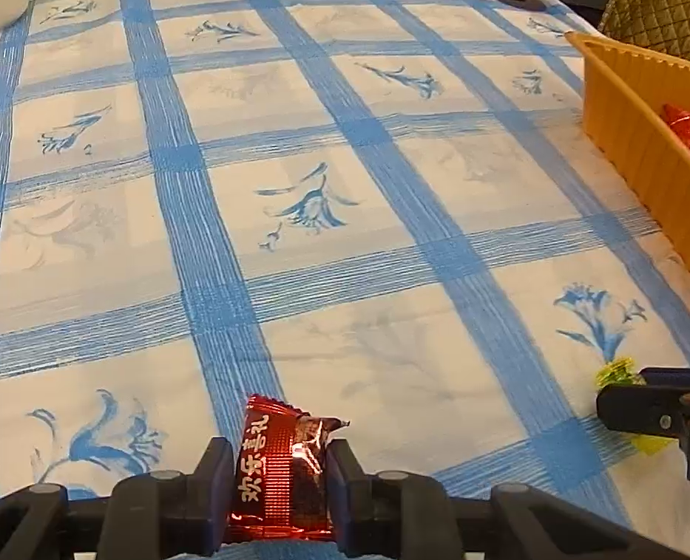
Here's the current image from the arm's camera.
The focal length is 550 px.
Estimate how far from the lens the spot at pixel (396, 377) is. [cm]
22.5 cm
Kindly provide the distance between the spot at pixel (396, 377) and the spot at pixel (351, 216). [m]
0.096 m
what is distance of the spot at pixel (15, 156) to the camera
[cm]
28.8 cm
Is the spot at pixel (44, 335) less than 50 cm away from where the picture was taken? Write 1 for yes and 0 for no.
1
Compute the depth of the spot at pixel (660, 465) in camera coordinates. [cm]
21.4 cm
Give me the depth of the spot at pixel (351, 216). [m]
0.285 m
